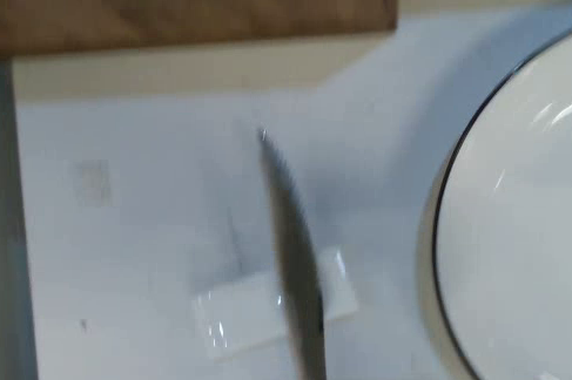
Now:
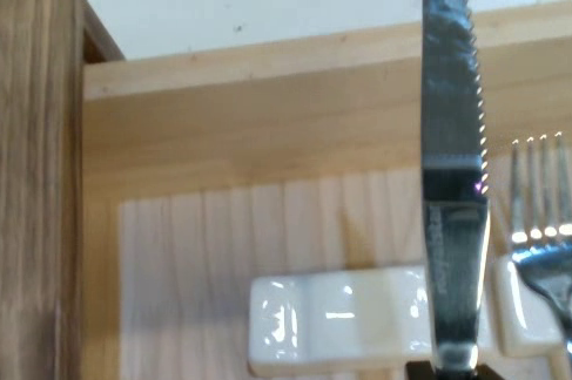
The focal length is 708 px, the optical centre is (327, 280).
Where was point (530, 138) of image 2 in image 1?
out of view
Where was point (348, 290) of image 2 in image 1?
out of view
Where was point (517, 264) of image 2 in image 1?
out of view
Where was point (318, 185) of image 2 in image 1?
out of view
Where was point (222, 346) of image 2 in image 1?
out of view
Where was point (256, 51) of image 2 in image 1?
out of view
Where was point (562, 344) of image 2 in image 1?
out of view
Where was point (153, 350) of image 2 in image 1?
out of view
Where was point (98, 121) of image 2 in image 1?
out of view
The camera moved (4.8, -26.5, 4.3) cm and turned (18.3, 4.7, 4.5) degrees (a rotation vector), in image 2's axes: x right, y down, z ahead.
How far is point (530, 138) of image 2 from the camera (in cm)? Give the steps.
In image 1: out of view, so can't triangulate
Estimated depth ~ 32.6 cm
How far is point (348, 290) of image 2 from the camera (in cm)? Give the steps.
In image 1: out of view, so can't triangulate
Estimated depth ~ 31.1 cm
